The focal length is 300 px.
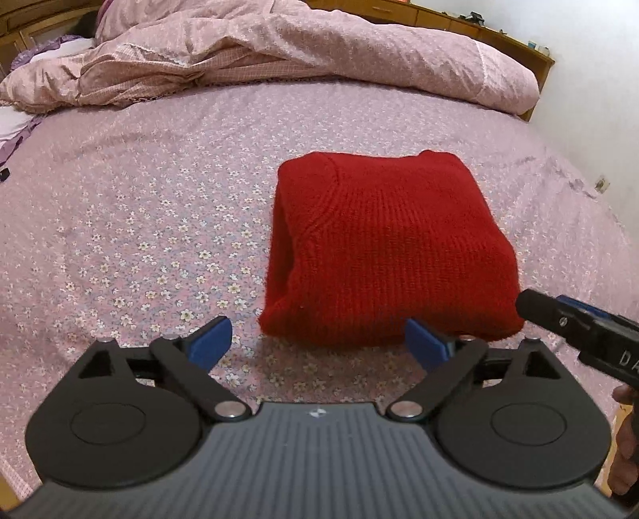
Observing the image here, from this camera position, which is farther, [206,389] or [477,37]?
[477,37]

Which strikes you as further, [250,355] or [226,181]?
[226,181]

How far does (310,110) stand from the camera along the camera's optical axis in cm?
53.4

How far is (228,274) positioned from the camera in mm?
267

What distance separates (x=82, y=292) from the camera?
0.225 metres

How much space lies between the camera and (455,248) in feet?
0.673

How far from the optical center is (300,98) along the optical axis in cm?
57.0

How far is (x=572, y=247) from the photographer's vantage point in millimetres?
351

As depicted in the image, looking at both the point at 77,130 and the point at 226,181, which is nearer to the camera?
the point at 226,181

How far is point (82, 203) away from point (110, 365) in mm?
353

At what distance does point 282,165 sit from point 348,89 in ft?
1.570

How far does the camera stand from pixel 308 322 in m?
0.186

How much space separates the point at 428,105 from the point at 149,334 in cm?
73.0

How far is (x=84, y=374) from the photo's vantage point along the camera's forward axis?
0.064 metres

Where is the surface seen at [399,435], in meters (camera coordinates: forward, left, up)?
(0.051, -0.017, -0.038)

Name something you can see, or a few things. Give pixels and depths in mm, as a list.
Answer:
- folded red sweater [391,248]: 206 mm

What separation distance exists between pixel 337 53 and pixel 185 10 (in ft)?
2.148

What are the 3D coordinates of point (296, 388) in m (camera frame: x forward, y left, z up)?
(0.210, 0.017, -0.105)
